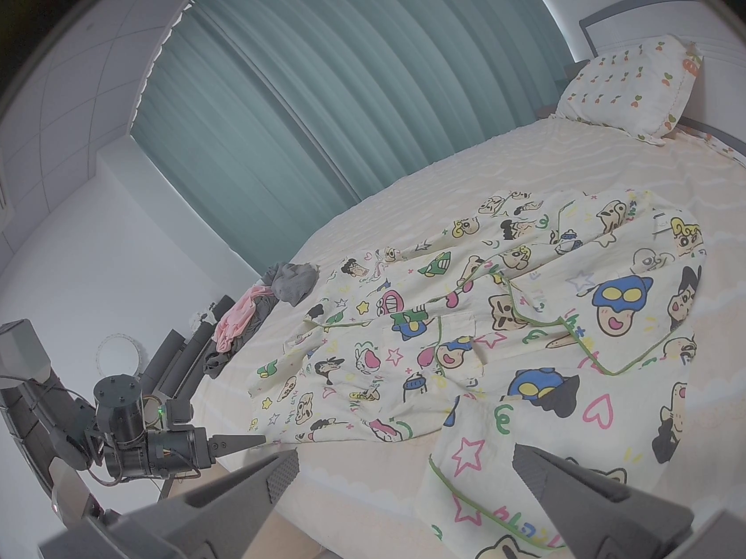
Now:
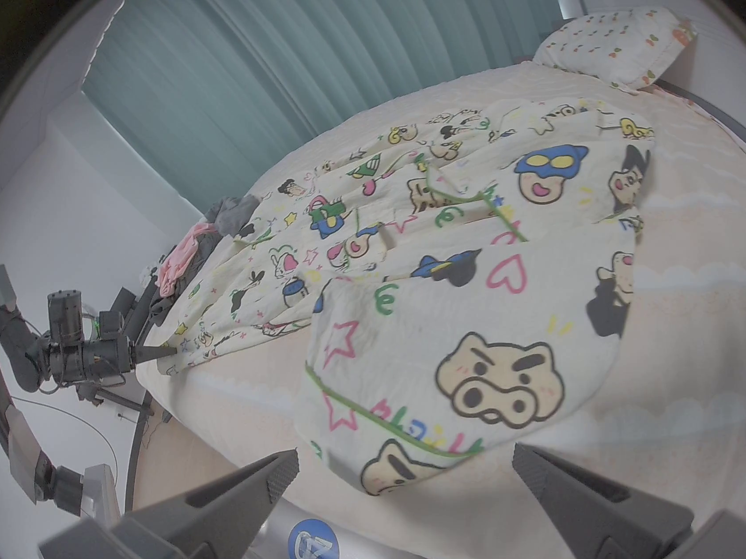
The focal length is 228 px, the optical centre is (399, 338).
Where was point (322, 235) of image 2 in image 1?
[404, 337]
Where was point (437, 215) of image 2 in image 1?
[524, 336]
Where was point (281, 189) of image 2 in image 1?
[344, 269]
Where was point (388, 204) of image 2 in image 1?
[469, 316]
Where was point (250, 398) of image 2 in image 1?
[348, 492]
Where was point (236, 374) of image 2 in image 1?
[327, 465]
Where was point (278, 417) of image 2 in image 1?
[384, 515]
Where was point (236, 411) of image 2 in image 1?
[331, 501]
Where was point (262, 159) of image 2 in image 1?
[309, 220]
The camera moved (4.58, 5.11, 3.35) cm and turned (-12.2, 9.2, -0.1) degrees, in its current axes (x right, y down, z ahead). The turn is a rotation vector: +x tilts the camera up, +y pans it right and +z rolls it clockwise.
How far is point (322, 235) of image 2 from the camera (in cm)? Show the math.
Same point in image 1: (404, 337)
Lens distortion: too large to triangulate
Estimated depth ≈ 22.4 cm
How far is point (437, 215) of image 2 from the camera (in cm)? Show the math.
Same point in image 1: (524, 336)
Lens distortion: too large to triangulate
Estimated depth ≈ 15.6 cm
